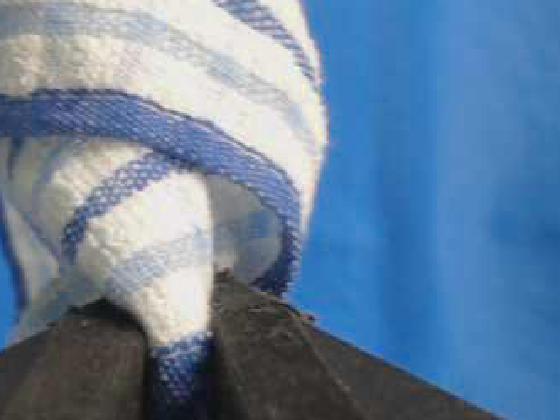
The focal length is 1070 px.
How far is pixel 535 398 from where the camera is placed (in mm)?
542

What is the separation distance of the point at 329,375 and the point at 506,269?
18.96 inches

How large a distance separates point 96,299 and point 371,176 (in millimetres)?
466

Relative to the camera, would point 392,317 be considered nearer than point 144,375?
No

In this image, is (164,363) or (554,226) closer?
(164,363)

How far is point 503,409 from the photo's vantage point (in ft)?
1.763

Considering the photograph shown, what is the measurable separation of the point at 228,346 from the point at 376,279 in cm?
44.5

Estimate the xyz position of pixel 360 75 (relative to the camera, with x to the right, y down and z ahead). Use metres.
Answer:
(0.045, -0.077, 0.625)

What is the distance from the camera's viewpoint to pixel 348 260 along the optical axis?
0.566 meters

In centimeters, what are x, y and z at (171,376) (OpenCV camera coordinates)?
(-1.3, 1.9, 12.4)

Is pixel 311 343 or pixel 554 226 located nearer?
pixel 311 343

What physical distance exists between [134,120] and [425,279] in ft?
1.498

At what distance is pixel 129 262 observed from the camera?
0.119m

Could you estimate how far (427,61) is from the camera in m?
0.635

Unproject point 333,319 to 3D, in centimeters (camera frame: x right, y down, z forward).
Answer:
(2.7, 5.6, 54.8)

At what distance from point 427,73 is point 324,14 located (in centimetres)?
7.0

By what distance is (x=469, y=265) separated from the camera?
0.574 metres

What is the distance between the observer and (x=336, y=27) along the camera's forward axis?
638 mm

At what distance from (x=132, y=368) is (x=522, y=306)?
18.69 inches

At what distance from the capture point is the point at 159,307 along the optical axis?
12.1 cm

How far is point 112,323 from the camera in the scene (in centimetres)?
12.8
